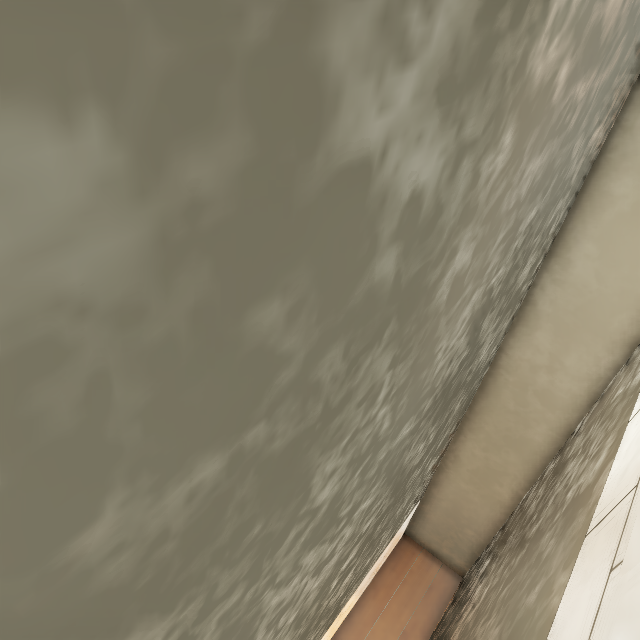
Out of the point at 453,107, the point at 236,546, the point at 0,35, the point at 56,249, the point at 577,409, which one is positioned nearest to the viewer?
the point at 0,35

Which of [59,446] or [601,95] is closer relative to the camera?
[59,446]

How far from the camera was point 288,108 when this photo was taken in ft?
0.43

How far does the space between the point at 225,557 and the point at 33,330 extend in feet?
0.69

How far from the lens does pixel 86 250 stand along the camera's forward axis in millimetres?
105

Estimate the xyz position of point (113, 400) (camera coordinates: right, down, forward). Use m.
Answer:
(-0.054, 0.021, 0.135)

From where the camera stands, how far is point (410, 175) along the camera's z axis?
217 millimetres

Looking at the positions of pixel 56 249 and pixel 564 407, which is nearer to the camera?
pixel 56 249

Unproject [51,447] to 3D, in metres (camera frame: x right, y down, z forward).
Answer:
(-0.065, 0.031, 0.125)

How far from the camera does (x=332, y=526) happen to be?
1.559ft

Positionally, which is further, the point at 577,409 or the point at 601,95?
the point at 577,409

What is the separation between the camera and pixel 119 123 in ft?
0.32

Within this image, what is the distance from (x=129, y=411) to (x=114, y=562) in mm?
71

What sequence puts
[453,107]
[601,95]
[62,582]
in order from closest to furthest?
1. [62,582]
2. [453,107]
3. [601,95]

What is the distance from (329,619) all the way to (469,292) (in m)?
0.71

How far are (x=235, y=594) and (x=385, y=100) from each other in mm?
299

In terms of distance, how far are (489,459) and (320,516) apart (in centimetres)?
71.7

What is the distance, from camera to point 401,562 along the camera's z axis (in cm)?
127.6

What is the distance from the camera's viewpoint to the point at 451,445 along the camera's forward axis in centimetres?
108.0

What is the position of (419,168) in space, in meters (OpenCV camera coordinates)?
(0.042, -0.065, 0.221)

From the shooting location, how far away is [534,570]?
1.663 feet

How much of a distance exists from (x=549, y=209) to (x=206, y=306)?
524 millimetres

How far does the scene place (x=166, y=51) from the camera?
0.317 feet
